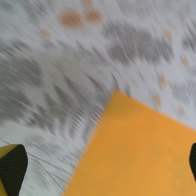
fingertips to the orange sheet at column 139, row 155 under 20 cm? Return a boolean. true
